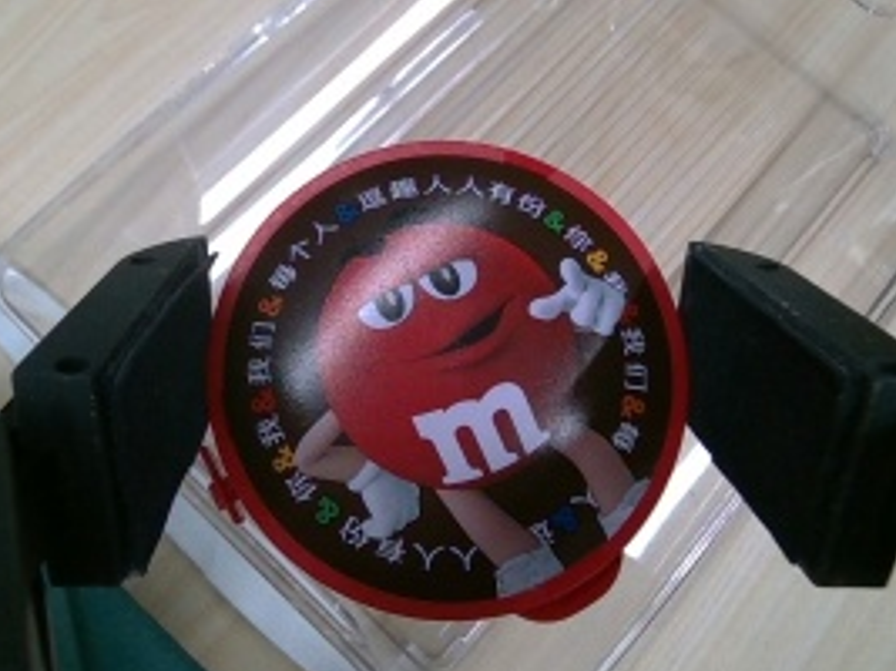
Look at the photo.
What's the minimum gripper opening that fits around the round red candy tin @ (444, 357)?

6.0 cm

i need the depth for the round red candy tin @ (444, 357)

9.0 cm

